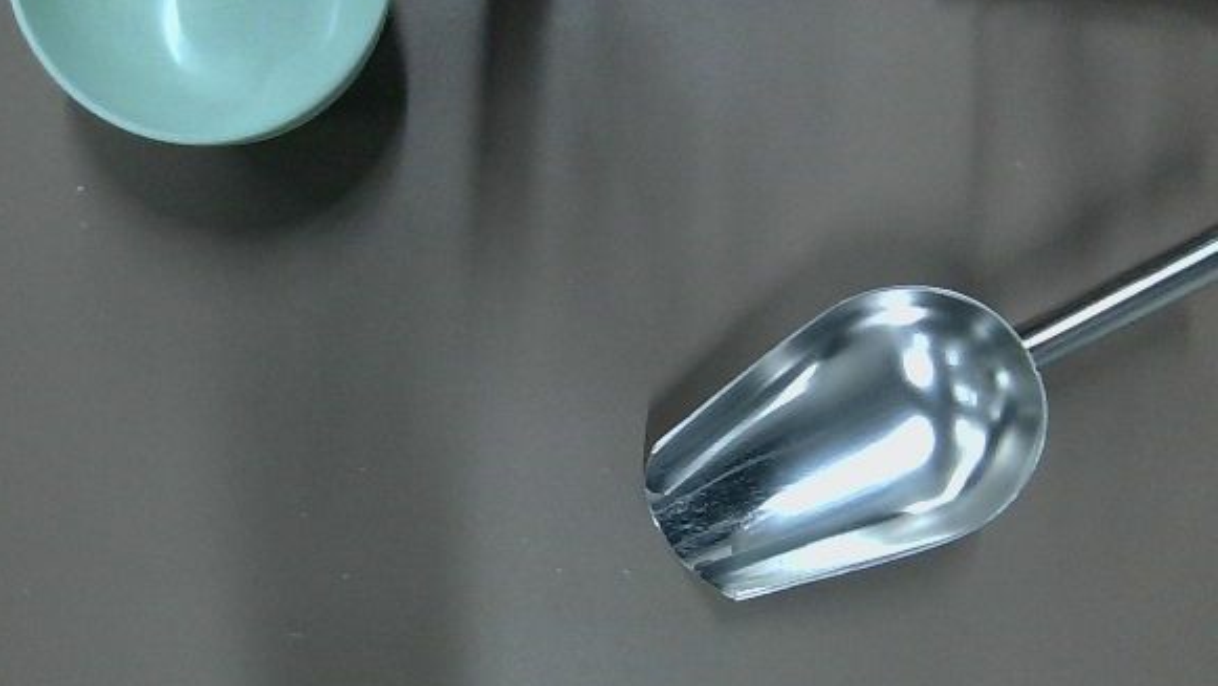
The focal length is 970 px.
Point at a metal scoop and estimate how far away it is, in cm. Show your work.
Pixel: (885, 433)
Endpoints: (909, 288), (979, 526)
Apparent span = sqrt((979 - 909)**2 + (526 - 288)**2) = 248 px
Physical span ~ 9.1 cm
Depth = focal length * physical span / apparent span = 970 * 9.1 / 248 = 35.6 cm
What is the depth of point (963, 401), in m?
0.364
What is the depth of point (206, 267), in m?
0.391
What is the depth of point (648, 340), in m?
0.390
